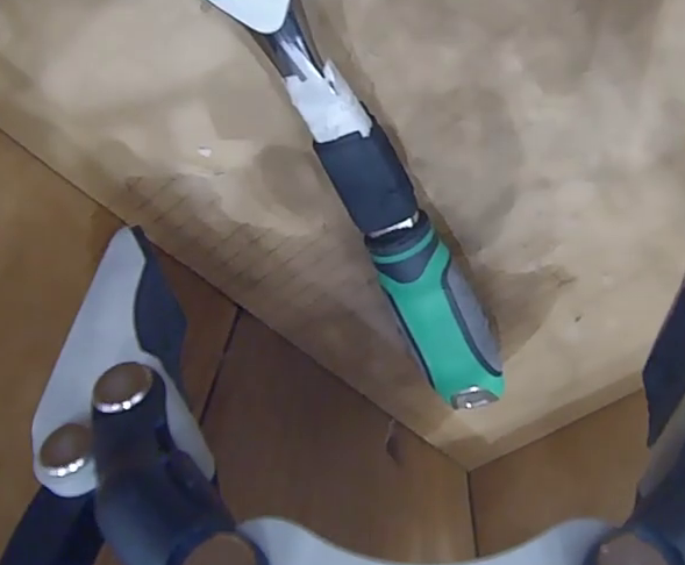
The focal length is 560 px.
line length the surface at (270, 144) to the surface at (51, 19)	6 cm.
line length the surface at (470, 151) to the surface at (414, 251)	4 cm.
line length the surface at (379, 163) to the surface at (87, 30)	8 cm.
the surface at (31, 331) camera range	16 cm.
